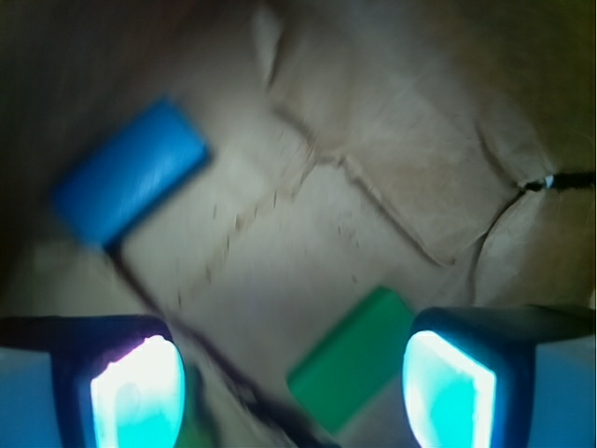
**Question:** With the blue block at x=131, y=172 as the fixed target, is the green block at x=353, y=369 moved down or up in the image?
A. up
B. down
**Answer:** A

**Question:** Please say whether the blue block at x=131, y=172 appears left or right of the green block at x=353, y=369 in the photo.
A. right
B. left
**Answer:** B

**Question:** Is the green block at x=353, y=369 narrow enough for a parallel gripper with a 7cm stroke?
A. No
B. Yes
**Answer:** B

